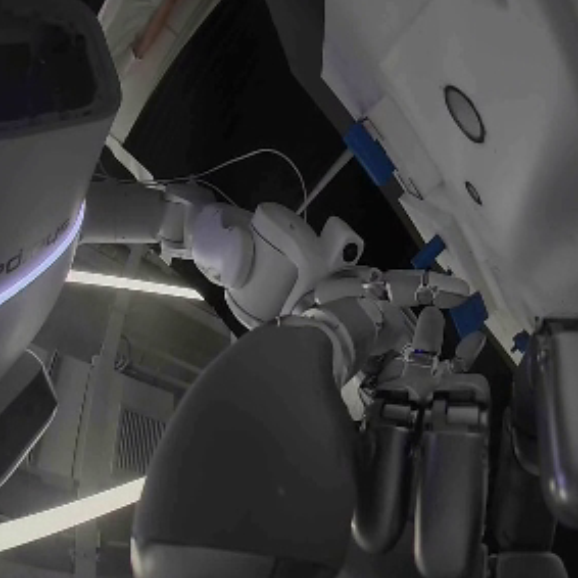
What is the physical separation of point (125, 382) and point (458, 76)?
2923mm

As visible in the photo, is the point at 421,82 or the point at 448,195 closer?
the point at 421,82

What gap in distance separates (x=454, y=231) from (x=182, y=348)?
8.839ft

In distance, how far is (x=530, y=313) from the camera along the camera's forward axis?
0.429 ft

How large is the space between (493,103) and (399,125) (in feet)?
0.405

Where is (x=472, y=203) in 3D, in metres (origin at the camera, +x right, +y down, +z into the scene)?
(0.102, -0.044, 0.135)

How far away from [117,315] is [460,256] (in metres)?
2.701

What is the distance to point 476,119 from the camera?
0.079 m

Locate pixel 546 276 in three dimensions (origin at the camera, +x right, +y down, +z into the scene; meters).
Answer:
(0.112, -0.010, 0.089)

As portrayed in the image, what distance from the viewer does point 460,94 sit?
3.13 inches

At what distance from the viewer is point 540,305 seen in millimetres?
110

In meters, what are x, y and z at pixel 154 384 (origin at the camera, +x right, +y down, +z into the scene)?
(-1.301, 0.673, 2.439)

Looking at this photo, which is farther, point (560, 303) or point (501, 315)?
point (501, 315)

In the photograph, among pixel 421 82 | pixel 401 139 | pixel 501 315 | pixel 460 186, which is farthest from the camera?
pixel 501 315

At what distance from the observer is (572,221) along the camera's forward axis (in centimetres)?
5.4

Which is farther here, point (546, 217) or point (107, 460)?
point (107, 460)

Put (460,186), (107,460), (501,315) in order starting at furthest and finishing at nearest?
(107,460) > (501,315) > (460,186)

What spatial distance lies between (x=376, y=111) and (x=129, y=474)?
2.927 m

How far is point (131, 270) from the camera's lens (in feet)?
7.434

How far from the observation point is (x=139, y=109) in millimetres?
1297

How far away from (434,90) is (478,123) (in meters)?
0.025

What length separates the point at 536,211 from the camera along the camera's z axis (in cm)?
7.3

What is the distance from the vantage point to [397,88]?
13.1 cm
